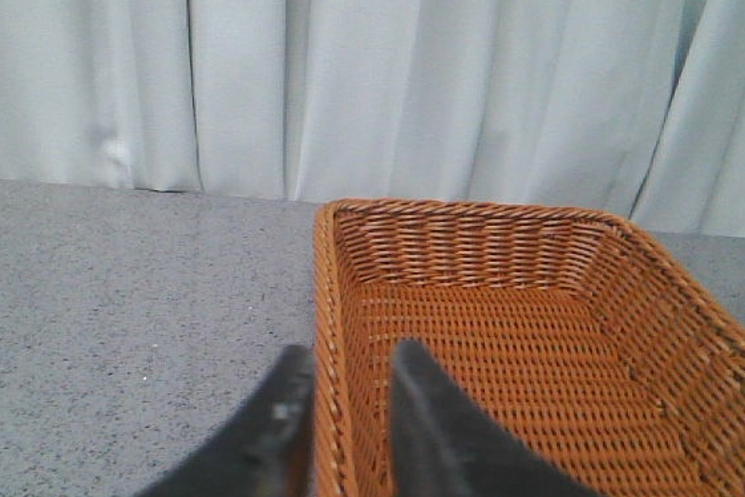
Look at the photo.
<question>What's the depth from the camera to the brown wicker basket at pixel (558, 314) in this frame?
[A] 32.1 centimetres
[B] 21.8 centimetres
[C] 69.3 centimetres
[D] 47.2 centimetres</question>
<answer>D</answer>
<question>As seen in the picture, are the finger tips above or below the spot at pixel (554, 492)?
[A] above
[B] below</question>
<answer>A</answer>
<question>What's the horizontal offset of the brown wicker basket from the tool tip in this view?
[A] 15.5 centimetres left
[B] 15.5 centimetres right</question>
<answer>B</answer>
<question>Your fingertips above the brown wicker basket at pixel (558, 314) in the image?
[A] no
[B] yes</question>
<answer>A</answer>
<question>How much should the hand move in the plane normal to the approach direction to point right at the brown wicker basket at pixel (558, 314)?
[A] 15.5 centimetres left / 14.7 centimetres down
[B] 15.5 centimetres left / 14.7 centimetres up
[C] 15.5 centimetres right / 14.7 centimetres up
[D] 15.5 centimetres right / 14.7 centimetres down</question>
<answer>D</answer>
